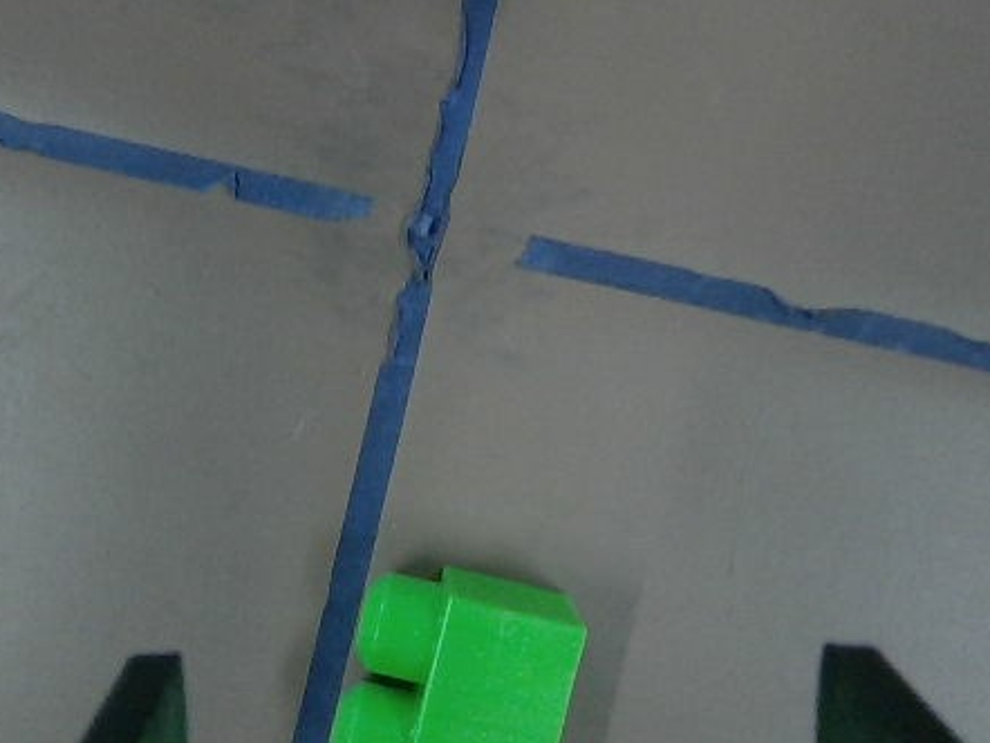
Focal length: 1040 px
Q1. How much farther forward along the tool axis is the green block seen at 471,652 than the fingertips? Report lengths in meters.
A1. About 0.107 metres

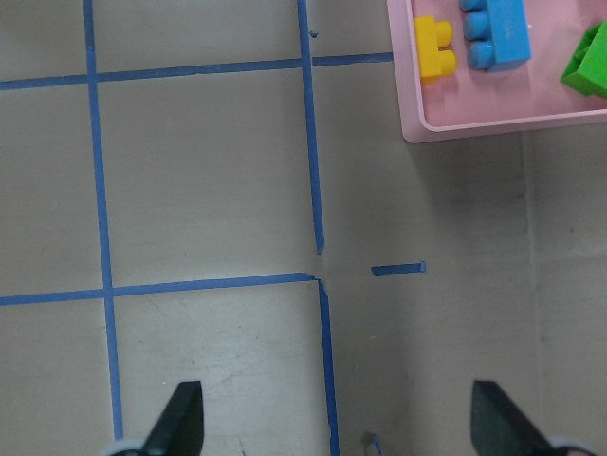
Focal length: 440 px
Q2. How much farther forward along the tool axis is the yellow block seen at 432,35 than the fingertips? Report lengths in meters.
A2. About 0.329 metres

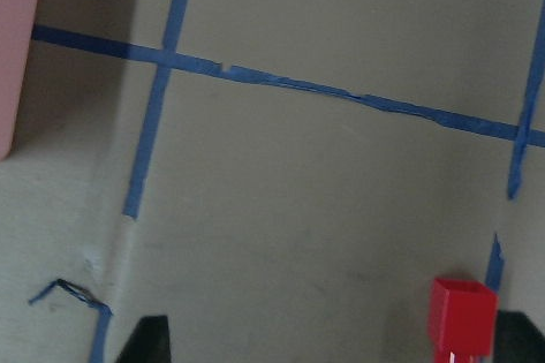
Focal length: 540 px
Q3. How much farther forward along the tool axis is the red block seen at 462,316 than the fingertips? Report lengths in meters.
A3. About 0.148 metres

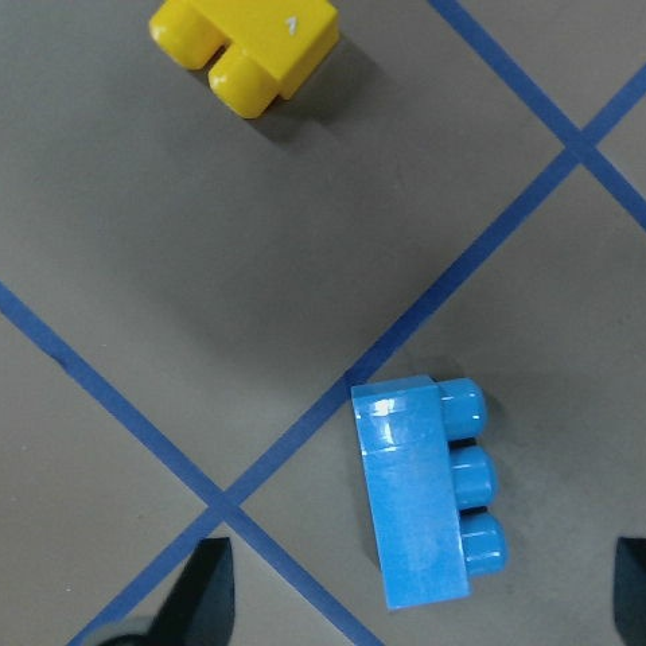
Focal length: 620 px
Q4. How much farther forward along the tool axis is the yellow block seen at 275,41 than the fingertips? Report lengths in meters.
A4. About 0.111 metres

